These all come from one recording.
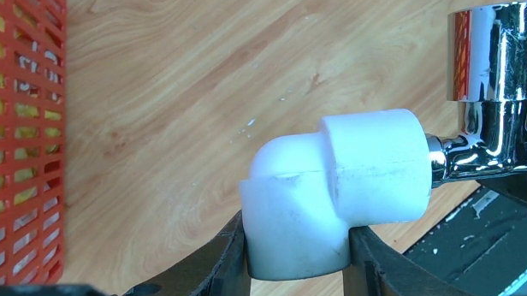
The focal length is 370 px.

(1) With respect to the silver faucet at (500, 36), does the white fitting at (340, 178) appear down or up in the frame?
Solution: Down
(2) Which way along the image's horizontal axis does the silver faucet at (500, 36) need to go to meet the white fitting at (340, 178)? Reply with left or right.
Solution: Left
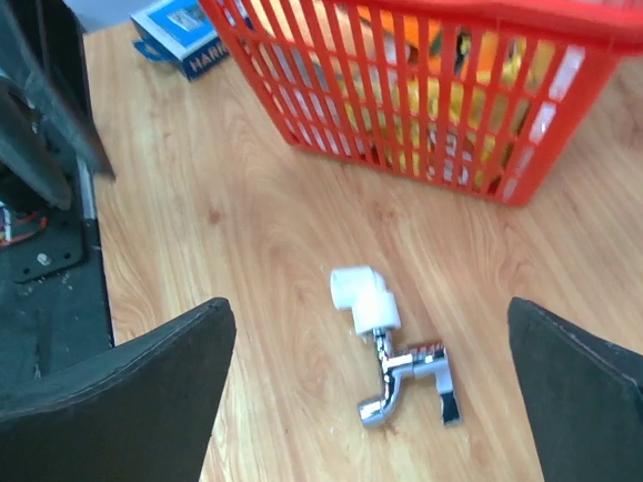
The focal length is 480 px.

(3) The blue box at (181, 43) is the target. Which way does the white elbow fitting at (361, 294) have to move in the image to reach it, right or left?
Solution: Left
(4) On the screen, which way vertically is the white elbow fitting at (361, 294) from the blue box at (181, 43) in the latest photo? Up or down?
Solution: Down
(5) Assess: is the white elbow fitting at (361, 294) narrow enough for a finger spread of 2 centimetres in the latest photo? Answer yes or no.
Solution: No
